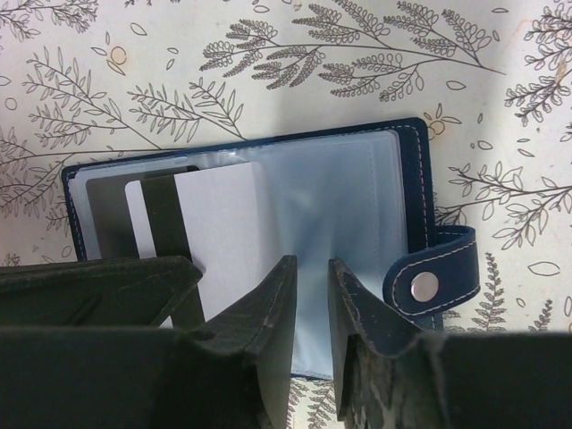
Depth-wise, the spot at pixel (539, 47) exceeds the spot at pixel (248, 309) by 3.1 cm.
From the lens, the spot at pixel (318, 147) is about 14.7 cm away.
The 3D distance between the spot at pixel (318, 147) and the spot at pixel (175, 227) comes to 6.8 cm.
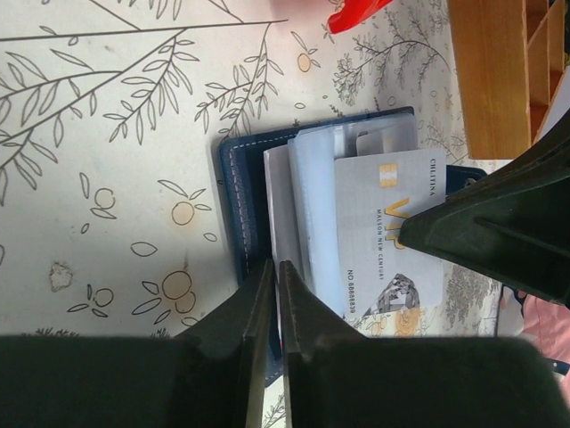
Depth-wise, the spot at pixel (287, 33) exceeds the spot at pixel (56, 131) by 6.2 cm.
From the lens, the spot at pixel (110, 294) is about 11.1 cm away.
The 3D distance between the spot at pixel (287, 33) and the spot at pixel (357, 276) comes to 11.7 cm.
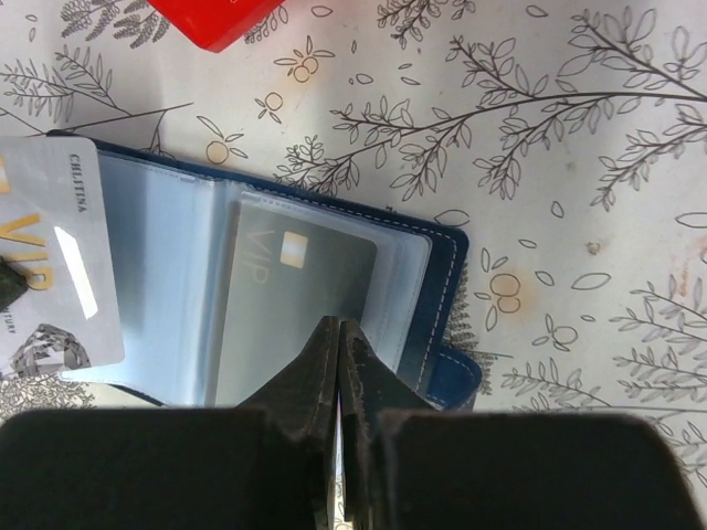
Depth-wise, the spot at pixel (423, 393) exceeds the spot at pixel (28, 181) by 3.4 cm.
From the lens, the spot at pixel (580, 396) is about 15.5 cm away.
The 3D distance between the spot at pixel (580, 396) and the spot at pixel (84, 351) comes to 17.0 cm.
